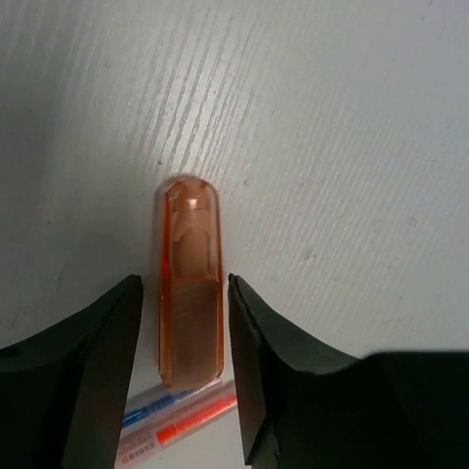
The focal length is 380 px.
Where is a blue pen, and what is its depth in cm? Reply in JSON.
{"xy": [135, 415], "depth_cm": 16.3}
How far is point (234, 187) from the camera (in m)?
0.147
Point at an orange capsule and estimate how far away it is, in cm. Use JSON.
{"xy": [191, 278], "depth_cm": 14.0}
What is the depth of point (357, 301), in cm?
17.9
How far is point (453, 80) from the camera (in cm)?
15.7
